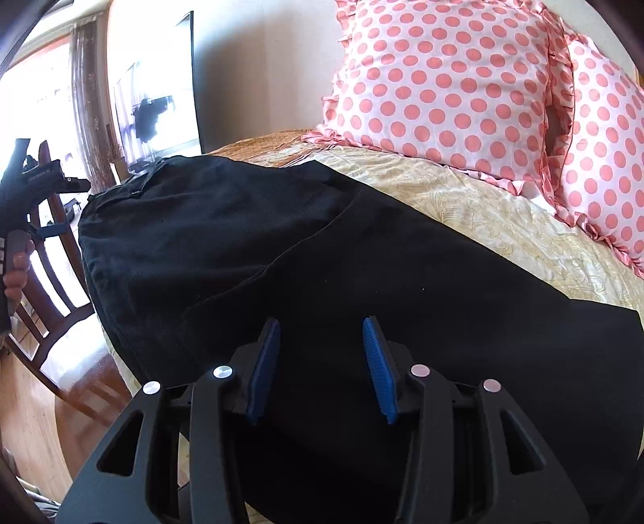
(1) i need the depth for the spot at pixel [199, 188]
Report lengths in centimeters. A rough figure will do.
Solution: approx. 25 cm
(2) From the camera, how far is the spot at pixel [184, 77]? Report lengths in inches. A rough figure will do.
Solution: approx. 84 in
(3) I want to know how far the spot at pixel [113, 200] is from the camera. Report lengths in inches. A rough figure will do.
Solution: approx. 9 in
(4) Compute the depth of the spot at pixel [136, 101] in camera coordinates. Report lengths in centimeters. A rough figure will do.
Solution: approx. 199 cm
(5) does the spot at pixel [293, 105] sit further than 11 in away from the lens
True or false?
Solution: true
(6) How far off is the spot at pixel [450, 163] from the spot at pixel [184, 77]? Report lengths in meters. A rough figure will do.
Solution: approx. 3.41 m
